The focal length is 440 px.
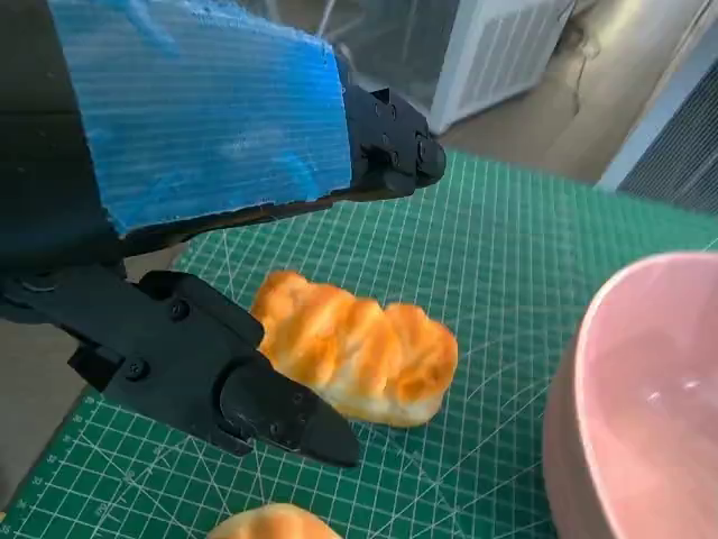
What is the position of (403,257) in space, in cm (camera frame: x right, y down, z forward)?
(3.1, -1.0, 29.6)

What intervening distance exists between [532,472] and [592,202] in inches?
9.06

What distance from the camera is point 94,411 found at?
0.696 ft

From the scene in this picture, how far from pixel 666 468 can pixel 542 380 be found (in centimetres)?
6.9

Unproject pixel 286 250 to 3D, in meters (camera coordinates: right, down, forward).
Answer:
(-0.046, -0.014, 0.288)

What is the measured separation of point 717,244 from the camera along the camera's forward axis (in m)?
0.339

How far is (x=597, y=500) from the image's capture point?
0.128 metres

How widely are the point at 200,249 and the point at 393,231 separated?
12.9 cm

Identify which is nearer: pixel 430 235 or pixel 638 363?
pixel 638 363

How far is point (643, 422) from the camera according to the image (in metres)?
0.224

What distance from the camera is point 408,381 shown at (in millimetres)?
188

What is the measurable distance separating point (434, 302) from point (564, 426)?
13.2 centimetres

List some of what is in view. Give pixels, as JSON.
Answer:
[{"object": "bread", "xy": [359, 348]}]

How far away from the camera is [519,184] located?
14.02 inches

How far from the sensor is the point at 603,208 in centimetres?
35.1

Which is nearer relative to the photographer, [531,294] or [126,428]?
[126,428]

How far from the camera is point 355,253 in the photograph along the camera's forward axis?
29.3 cm
